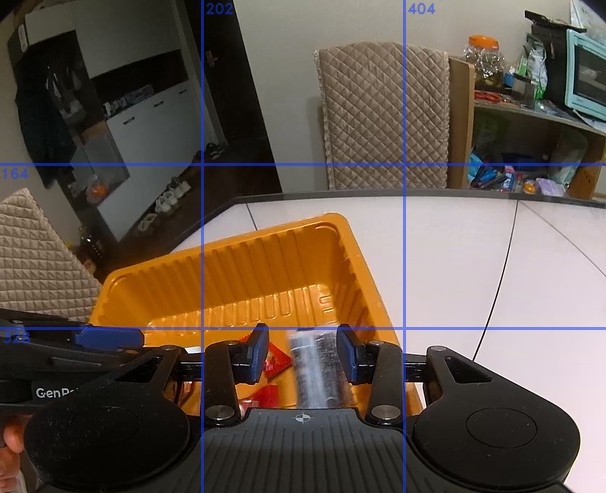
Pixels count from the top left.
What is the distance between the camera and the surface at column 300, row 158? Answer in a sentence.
It's about 127.9cm away.

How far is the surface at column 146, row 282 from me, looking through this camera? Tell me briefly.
Looks like 27.8cm.

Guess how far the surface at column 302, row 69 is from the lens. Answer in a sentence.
The camera is 95.4cm from the surface at column 302, row 69.

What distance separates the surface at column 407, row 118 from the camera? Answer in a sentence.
The surface at column 407, row 118 sits about 79.7cm away.

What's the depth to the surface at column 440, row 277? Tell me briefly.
Looks like 27.3cm.

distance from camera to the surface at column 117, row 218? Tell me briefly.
Close to 176.6cm.

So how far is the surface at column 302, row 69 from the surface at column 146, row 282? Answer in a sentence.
It's about 105.6cm.

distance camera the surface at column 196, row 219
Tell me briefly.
Roughly 190.2cm from the viewpoint.

